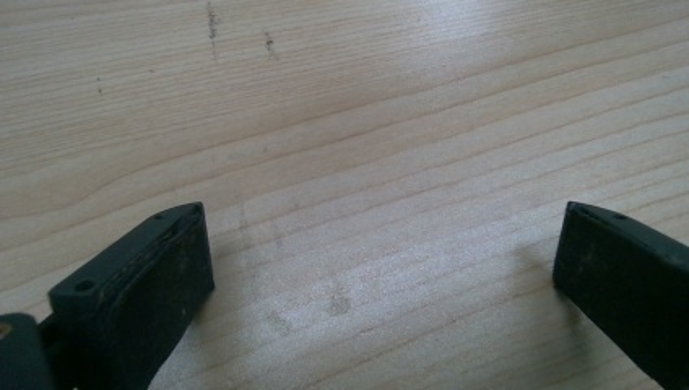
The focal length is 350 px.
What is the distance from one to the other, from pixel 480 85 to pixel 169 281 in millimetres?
115

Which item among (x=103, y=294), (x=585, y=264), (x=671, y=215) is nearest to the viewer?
(x=103, y=294)

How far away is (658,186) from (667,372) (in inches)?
2.77

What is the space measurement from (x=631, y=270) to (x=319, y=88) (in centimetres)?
10.1

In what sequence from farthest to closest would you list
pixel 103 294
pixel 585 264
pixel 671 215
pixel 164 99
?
pixel 164 99 > pixel 671 215 > pixel 585 264 > pixel 103 294

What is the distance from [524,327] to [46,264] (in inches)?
5.17

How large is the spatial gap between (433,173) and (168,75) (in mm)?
102

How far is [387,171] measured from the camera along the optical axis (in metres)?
0.111

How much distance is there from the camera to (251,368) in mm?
87

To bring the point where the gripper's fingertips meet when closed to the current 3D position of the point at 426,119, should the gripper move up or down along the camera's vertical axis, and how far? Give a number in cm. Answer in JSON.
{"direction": "up", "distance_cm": 3.3}

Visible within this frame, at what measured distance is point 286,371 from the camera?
86 mm

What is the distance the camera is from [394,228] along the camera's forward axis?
10.2 cm

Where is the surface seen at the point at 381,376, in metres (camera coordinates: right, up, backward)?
(0.009, -0.044, -0.086)

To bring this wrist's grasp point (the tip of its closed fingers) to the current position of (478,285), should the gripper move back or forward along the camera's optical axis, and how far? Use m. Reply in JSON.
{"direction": "back", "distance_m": 0.019}

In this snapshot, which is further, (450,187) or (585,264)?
(450,187)

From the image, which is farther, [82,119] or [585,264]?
[82,119]

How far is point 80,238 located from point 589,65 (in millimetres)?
180

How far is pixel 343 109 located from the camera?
0.399ft

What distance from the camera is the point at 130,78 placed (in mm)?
129

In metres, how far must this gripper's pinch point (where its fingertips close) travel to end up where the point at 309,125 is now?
0.038

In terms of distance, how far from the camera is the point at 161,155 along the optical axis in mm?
114

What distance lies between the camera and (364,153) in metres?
0.113

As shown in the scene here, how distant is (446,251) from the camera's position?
9.9cm

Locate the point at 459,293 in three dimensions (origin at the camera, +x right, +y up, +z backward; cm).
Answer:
(3.0, -2.6, -9.4)

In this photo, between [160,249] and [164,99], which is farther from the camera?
[164,99]

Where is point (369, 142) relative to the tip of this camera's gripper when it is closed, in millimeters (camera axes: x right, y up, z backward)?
(-1, 25, -2)

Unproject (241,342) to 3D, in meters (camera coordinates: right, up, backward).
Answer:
(-0.026, -0.037, -0.089)
